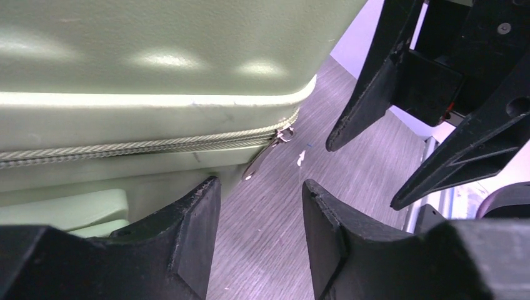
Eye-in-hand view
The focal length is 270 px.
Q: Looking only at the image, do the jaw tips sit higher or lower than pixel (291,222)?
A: higher
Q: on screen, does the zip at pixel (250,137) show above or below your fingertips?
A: above
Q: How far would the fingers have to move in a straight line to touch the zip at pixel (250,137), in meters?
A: about 0.042 m
